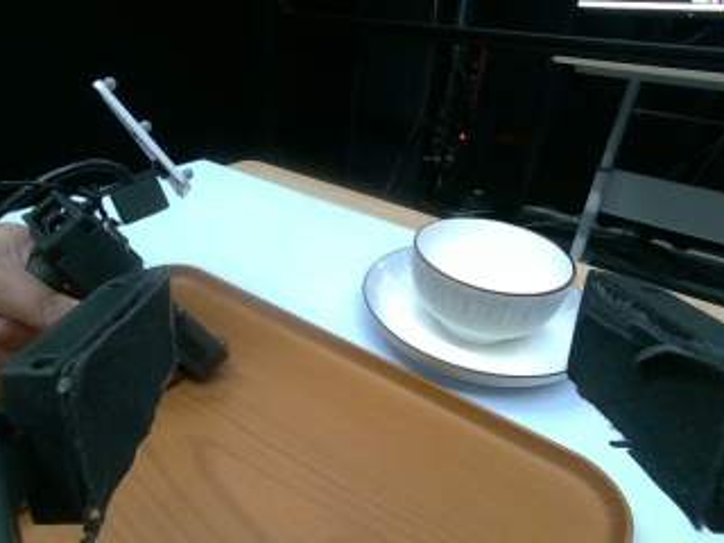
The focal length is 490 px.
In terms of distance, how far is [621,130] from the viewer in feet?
5.225

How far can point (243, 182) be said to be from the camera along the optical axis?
65.1cm

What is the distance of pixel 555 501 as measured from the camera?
270 millimetres

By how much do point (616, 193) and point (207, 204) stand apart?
1.596 metres

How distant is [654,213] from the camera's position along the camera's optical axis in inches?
67.83

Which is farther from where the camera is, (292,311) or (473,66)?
(473,66)

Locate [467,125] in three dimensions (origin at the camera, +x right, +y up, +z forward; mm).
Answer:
(431, 604, 2075)

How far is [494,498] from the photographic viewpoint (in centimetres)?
26.6

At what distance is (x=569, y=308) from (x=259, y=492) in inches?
10.83

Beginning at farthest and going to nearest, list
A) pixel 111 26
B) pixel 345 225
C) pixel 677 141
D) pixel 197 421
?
1. pixel 677 141
2. pixel 111 26
3. pixel 345 225
4. pixel 197 421

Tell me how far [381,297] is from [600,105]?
5.644 ft

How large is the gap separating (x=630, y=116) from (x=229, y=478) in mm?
1691

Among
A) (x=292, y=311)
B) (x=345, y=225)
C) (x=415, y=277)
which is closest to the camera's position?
(x=415, y=277)

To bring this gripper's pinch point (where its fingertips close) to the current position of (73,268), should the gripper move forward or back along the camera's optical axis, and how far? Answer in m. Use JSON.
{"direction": "forward", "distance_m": 0.130}

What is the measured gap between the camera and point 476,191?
2155mm

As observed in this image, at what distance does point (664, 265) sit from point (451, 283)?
1882 mm

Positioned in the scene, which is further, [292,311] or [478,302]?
[292,311]

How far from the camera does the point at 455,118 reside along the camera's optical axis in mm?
2085

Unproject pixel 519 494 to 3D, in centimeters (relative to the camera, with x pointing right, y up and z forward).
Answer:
(8.4, -12.0, 27.1)

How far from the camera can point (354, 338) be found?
37.9cm

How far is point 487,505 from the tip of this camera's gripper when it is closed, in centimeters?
20.0

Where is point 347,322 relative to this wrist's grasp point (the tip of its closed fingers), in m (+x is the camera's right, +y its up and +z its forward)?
(-0.012, -0.035, 0.285)

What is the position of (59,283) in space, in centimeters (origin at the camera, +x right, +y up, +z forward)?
(-17.0, -0.7, 26.3)

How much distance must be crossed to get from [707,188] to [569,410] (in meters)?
1.721

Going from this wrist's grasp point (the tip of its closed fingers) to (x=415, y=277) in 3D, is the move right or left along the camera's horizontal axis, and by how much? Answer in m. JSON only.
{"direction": "right", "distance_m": 0.039}

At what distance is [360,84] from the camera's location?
1.591 metres

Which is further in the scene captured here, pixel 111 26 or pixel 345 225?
pixel 111 26
